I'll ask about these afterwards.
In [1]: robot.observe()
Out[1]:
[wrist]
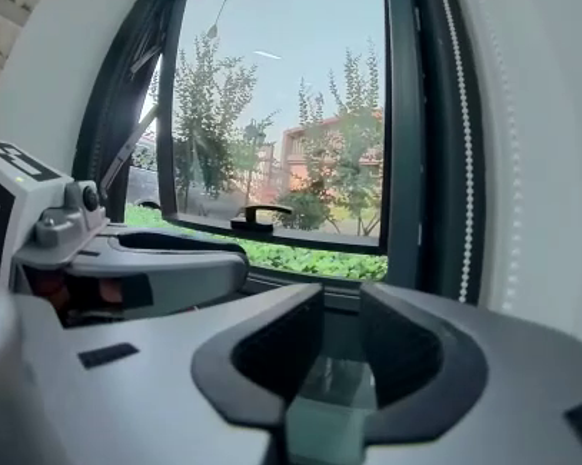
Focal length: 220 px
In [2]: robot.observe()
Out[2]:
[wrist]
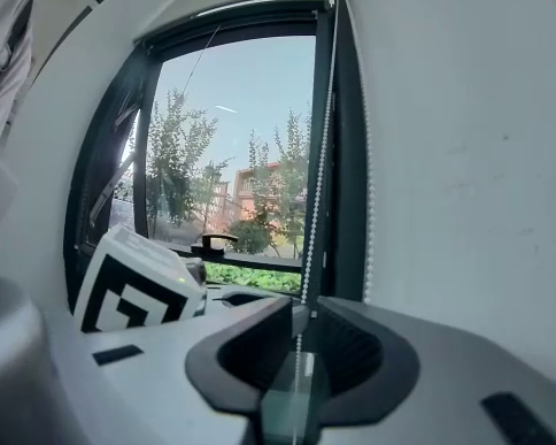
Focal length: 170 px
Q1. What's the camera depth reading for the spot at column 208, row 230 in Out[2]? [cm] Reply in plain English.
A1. The spot at column 208, row 230 in Out[2] has a depth from the camera of 55.2 cm.

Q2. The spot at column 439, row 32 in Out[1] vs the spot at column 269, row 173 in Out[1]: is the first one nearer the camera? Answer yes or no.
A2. Yes.

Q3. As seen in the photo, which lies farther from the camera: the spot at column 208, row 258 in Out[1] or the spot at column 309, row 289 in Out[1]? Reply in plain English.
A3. Comparing the spot at column 208, row 258 in Out[1] with the spot at column 309, row 289 in Out[1], the object at greater depth is the spot at column 208, row 258 in Out[1].

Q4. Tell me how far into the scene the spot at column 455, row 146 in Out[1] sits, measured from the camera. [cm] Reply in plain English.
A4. Relative to the camera, the spot at column 455, row 146 in Out[1] sits at a depth of 13.9 cm.

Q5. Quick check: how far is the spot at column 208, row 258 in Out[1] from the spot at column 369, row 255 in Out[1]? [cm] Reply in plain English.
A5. The distance from the spot at column 208, row 258 in Out[1] to the spot at column 369, row 255 in Out[1] is 39.1 cm.

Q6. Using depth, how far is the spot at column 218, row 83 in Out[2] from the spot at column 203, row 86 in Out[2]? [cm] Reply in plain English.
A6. The distance separating the spot at column 218, row 83 in Out[2] and the spot at column 203, row 86 in Out[2] is roughly 5.9 cm.

